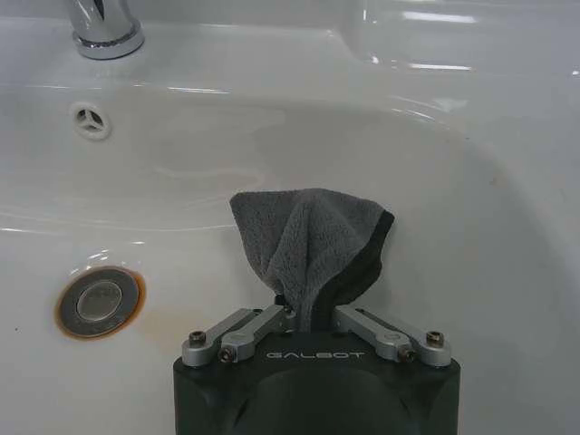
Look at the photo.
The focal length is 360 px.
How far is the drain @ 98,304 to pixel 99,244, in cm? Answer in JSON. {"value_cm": 5.1}
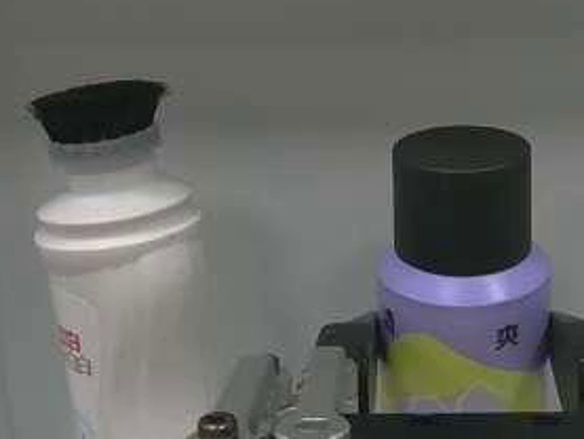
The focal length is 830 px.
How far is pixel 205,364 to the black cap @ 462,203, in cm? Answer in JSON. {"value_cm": 7.7}
